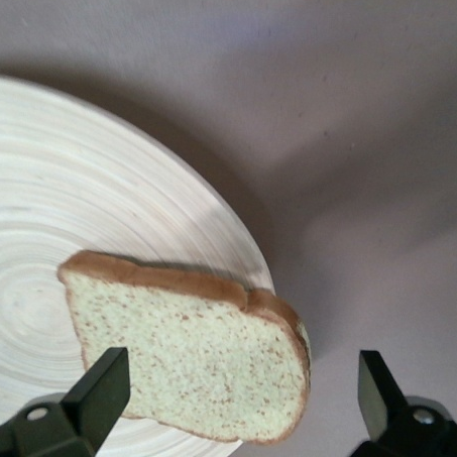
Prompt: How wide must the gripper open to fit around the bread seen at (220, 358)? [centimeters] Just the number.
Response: 14.1

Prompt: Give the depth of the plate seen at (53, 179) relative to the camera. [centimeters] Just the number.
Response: 19.8

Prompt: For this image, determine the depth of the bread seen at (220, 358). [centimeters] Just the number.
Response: 21.0

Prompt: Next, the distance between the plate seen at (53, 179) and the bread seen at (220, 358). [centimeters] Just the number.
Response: 12.8

